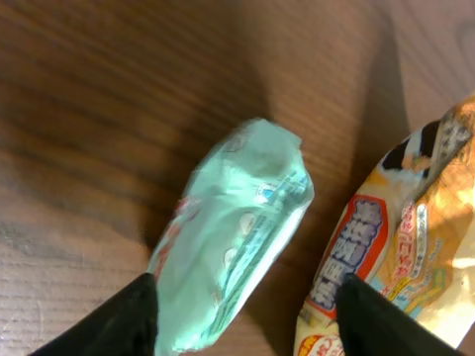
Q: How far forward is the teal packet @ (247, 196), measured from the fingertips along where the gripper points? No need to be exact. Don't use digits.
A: four centimetres
